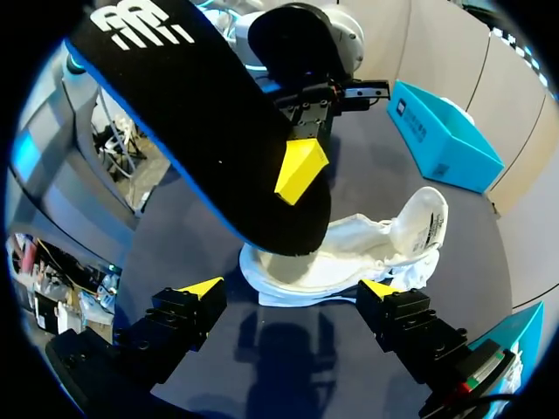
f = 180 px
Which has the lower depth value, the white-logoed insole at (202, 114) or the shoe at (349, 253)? The white-logoed insole is nearer the lens.
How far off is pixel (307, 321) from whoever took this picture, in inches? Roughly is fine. Close to 9 in.
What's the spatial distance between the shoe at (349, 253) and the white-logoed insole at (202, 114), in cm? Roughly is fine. ~24 cm
